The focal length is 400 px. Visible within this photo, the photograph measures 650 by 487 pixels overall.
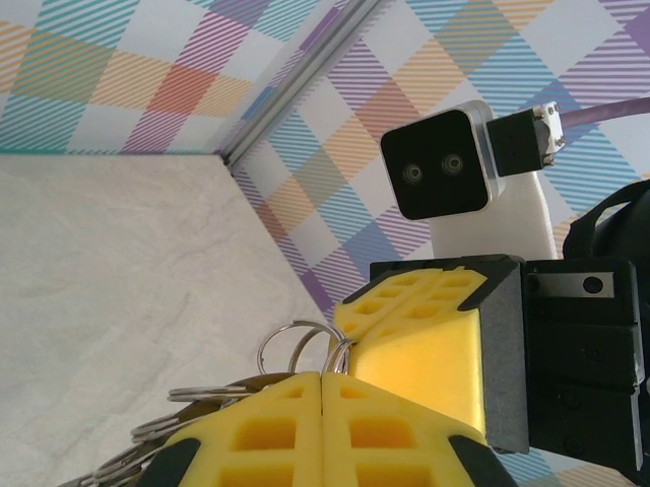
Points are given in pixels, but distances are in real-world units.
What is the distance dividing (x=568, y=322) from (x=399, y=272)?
6.3 cm

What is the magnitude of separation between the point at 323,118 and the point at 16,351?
0.59m

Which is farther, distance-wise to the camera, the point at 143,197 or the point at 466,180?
the point at 143,197

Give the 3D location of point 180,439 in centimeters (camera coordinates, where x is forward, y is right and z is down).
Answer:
(6.3, -2.2, 3.1)

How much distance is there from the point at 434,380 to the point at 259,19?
60.2 cm

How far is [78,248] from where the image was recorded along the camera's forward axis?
0.48 metres

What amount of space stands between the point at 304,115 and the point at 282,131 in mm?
58

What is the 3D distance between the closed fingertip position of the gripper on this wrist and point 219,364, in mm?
468

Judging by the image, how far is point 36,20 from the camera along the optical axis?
0.39m

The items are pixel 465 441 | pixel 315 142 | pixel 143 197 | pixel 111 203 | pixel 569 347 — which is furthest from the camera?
pixel 315 142

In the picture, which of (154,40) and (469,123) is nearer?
(469,123)

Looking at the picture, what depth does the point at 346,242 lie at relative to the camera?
2.544ft

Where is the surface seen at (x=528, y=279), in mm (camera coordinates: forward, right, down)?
(154, 81, 13)

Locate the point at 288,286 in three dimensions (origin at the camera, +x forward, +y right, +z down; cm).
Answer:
(71.9, -5.5, 7.5)

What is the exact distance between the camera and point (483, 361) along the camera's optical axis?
105 millimetres

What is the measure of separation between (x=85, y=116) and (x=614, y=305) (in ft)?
1.97

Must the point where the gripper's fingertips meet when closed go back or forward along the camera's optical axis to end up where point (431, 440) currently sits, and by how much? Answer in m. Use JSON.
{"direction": "back", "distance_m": 0.030}

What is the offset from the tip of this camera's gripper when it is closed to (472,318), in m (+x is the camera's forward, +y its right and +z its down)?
(0.012, 0.040, -0.016)

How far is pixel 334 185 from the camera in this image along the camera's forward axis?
767 mm

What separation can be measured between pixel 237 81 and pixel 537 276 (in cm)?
62.5

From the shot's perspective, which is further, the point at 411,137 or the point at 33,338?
the point at 33,338

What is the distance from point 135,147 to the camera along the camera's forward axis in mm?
644

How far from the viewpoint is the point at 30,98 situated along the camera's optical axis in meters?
0.46

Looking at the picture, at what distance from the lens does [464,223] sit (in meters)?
0.18

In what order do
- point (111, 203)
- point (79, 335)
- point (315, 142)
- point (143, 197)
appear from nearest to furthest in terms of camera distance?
point (79, 335) → point (111, 203) → point (143, 197) → point (315, 142)

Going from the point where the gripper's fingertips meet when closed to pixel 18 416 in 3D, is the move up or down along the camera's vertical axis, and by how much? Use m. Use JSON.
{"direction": "down", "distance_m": 0.117}

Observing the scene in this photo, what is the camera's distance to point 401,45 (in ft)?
2.15
